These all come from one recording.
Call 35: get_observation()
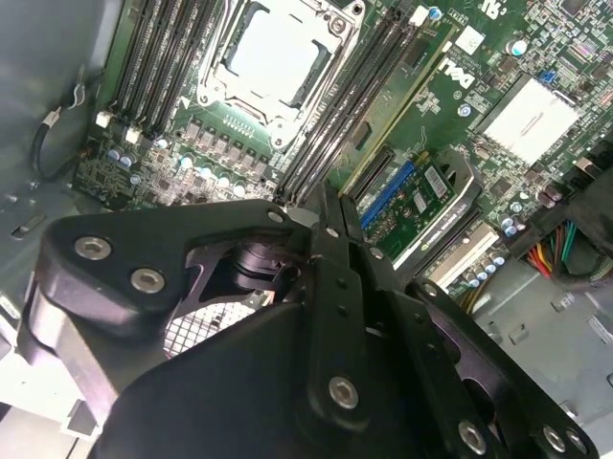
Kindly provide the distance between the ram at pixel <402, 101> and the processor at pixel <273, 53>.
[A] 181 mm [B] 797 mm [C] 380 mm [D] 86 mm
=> [D]
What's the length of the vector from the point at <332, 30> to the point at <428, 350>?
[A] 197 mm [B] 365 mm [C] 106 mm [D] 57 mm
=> [A]
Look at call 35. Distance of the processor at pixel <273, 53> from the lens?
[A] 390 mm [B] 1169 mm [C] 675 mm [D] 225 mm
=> [D]
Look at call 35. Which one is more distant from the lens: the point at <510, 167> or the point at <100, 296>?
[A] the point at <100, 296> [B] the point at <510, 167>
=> [B]
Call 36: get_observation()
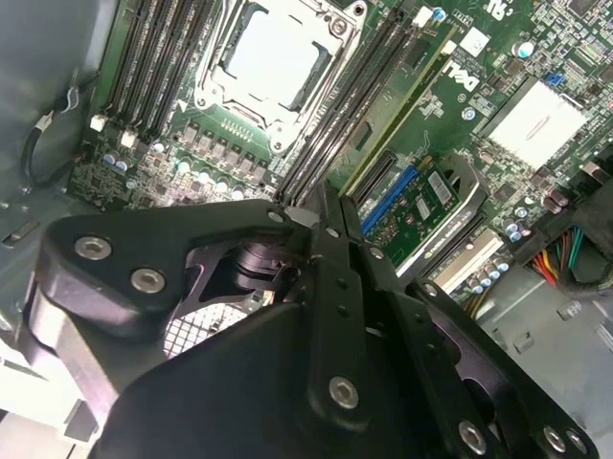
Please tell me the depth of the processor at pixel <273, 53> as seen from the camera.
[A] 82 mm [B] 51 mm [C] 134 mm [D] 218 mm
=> [D]
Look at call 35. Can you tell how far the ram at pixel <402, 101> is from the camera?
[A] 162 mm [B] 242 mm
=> [B]
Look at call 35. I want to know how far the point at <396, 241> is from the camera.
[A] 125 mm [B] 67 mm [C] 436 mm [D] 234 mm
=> [D]
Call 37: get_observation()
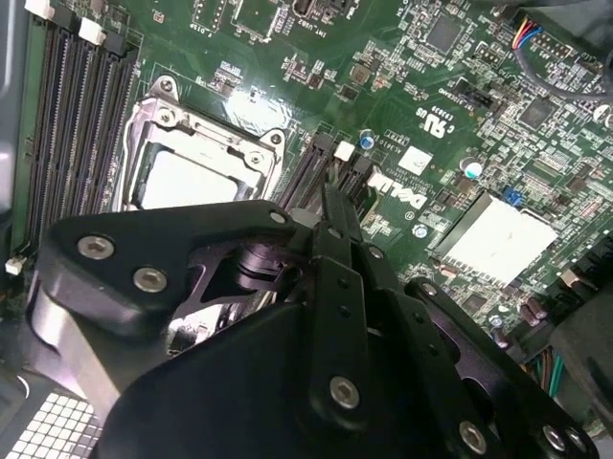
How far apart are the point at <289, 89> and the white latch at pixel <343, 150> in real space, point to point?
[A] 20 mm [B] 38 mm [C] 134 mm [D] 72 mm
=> [B]
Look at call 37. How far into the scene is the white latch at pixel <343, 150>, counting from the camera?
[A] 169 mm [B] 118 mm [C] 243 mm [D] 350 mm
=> [A]
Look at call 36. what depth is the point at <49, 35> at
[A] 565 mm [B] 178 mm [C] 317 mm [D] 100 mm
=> [B]
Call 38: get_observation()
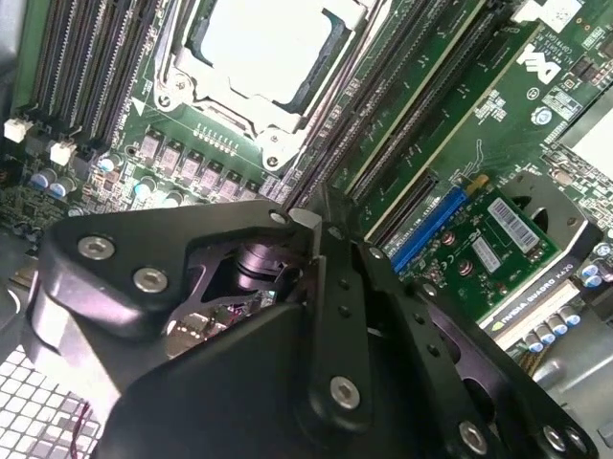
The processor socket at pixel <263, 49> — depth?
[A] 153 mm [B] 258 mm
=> [A]
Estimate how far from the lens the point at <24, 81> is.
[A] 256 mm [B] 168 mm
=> [B]
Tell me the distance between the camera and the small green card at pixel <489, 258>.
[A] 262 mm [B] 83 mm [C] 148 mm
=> [C]
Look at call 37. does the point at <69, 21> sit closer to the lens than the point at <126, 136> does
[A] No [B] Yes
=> [B]
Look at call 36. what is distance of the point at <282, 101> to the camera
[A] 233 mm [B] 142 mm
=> [A]
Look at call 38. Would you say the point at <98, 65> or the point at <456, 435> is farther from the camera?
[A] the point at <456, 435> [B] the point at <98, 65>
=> [B]
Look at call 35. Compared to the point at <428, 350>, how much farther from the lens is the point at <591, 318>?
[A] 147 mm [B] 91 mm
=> [A]
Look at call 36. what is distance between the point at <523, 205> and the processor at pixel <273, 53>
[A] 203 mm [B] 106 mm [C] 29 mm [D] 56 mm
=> [A]
